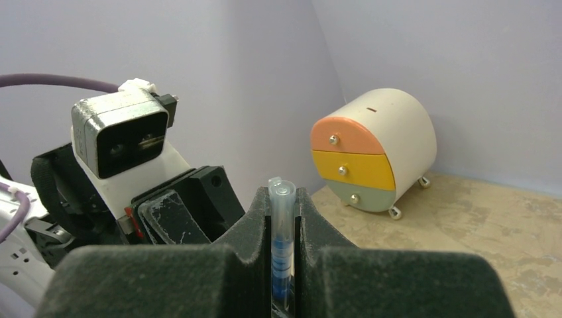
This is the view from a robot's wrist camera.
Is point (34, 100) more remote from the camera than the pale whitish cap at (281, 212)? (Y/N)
Y
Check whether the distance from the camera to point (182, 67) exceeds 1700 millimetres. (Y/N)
N
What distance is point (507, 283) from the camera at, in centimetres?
around 40.9 centimetres
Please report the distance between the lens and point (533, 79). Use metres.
around 0.475 metres
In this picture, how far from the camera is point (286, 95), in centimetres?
around 84.1 centimetres
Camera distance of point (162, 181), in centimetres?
around 18.3 centimetres
